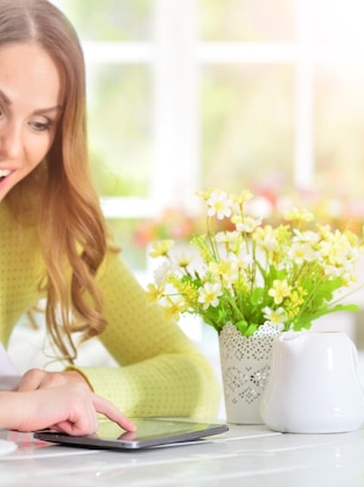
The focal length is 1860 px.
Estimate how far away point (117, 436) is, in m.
2.26
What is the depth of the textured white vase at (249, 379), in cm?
256.7
